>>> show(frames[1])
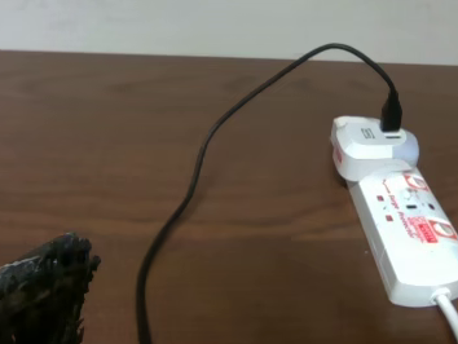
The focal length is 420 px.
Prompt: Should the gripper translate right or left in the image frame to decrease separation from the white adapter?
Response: Right

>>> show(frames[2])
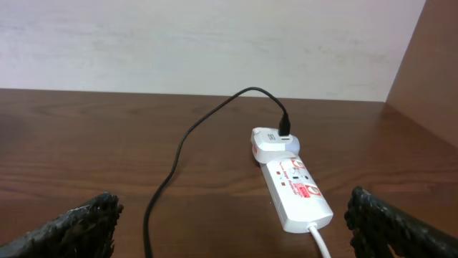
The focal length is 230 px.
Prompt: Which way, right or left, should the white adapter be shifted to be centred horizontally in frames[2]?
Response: Left

